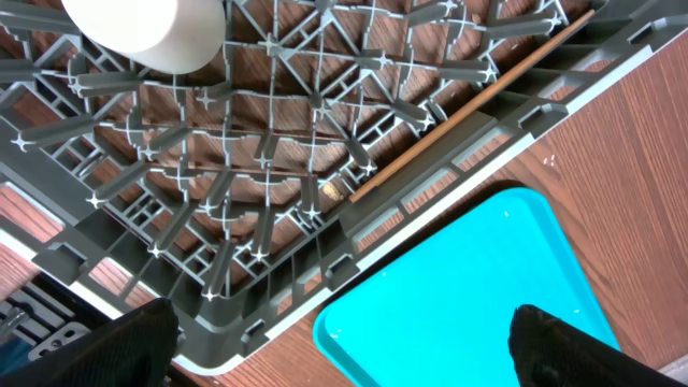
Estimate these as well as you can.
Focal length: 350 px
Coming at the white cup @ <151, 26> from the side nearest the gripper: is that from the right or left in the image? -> right
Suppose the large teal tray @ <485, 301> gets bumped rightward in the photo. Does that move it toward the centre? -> no
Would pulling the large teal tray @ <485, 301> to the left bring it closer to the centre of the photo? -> yes
